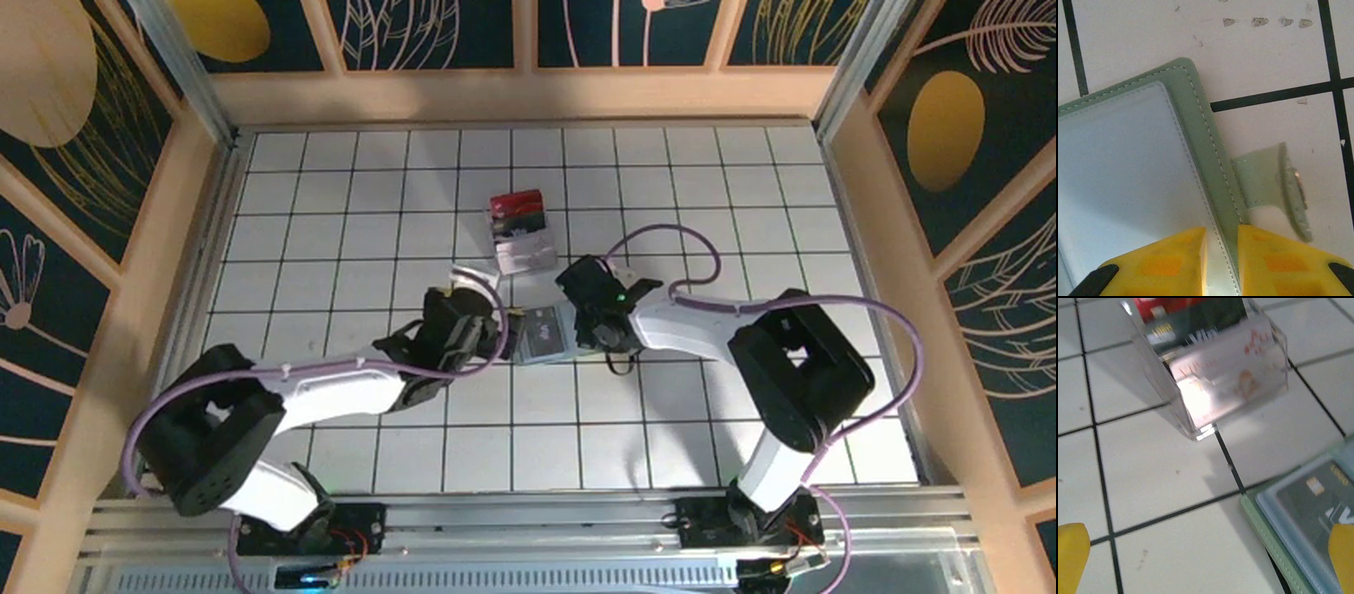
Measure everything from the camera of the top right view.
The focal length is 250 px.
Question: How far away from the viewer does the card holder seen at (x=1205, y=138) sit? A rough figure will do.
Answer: 4 in.

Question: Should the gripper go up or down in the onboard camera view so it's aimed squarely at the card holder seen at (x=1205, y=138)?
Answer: Up.

